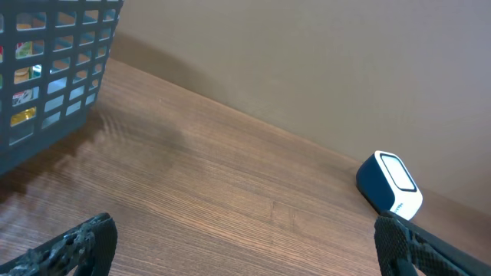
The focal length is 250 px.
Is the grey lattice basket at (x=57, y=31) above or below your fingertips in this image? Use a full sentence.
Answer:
In the image, the grey lattice basket at (x=57, y=31) is above the fingertips.
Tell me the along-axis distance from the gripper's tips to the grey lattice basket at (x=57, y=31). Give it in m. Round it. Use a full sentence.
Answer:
Projected onto the approach axis, the distance from the fingertips to the grey lattice basket at (x=57, y=31) comes to 0.16 metres.
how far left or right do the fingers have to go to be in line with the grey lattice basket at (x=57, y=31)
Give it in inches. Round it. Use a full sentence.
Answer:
Compared with the fingertips, the grey lattice basket at (x=57, y=31) sits off to the side by 6 inches left.
